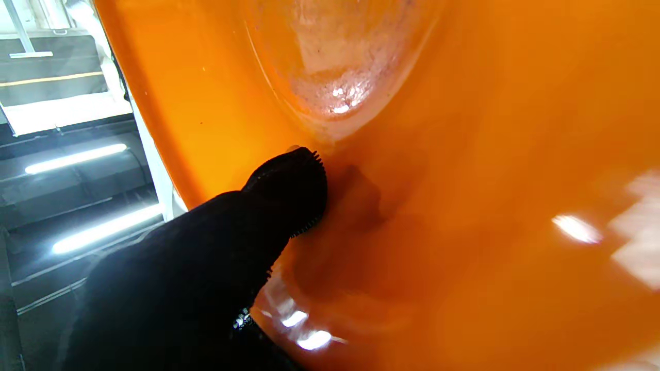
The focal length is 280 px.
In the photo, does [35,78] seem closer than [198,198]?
No

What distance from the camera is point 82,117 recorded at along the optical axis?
2.625 m

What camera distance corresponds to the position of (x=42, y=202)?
2505mm

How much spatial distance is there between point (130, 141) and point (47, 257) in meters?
1.363

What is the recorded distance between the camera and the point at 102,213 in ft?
9.221

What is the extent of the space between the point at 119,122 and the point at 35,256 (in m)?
1.471

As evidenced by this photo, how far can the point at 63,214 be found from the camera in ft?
8.726

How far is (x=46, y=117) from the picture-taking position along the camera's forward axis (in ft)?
7.955

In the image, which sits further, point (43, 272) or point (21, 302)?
point (43, 272)

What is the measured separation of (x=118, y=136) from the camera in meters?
2.993

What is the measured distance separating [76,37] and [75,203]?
1492 millimetres

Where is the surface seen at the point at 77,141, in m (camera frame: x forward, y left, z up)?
(2.694, 2.360, 0.539)

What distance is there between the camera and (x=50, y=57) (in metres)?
2.275

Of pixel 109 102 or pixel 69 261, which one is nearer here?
pixel 69 261

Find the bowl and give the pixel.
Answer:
(464, 206)

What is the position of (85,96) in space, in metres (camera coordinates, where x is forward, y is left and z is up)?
(2.585, 2.195, 0.933)

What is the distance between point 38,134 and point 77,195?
2.025 feet

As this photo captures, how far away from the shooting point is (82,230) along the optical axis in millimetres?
2616
